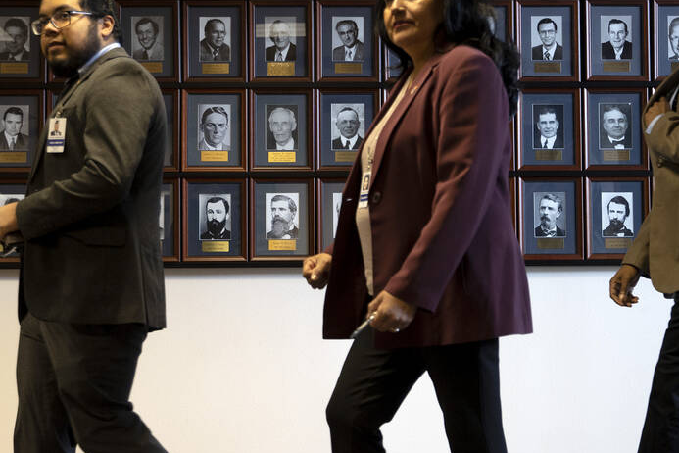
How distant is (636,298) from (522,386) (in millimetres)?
1005

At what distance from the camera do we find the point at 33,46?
164 inches

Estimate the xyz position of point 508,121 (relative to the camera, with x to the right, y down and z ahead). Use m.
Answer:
(0.38, -0.24, 2.51)

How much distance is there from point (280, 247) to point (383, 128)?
1600mm

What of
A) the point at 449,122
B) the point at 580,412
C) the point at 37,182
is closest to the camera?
the point at 449,122

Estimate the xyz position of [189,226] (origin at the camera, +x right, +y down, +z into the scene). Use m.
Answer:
(-0.56, 0.00, 4.14)

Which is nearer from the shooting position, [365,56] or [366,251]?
[366,251]

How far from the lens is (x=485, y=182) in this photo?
7.93ft

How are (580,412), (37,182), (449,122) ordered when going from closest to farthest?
(449,122), (37,182), (580,412)

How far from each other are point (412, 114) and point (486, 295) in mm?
447

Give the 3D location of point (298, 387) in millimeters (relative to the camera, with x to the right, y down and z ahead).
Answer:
(-155, 607, 4138)

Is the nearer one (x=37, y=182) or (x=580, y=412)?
(x=37, y=182)

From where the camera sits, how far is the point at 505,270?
8.17 ft

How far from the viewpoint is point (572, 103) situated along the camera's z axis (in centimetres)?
417

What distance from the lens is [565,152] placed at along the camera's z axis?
4.17m

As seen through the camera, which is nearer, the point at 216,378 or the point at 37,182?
the point at 37,182

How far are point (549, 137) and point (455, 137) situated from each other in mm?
1821

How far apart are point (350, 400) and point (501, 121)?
0.74 m

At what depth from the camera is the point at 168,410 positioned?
13.6 ft

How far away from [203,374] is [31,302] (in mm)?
1389

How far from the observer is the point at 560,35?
165 inches

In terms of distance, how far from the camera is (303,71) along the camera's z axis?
4176 mm

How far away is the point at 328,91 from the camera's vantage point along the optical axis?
417 cm
